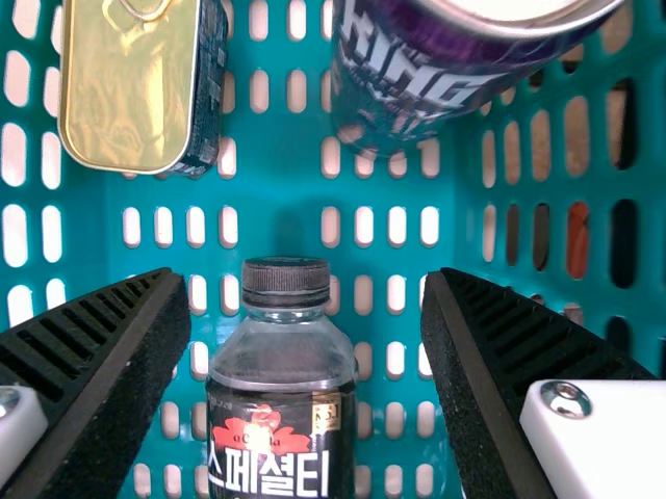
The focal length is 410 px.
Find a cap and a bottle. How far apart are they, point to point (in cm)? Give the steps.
Cap: at (276, 281), depth ~ 16.8 cm
Bottle: at (281, 384), depth ~ 16.0 cm
Offset across the image ~ 4.0 cm
Depth offset = 16.8 - 16.0 = 0.8 cm
Distance = sqrt(offset across the image**2 + depth offset**2) = sqrt(4.0**2 + 0.8**2) = 4.1 cm
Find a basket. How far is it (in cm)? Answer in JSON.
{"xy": [493, 202], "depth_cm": 18.2}
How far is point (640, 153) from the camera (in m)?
0.106
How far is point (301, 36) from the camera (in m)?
0.218
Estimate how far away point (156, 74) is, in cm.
16.9
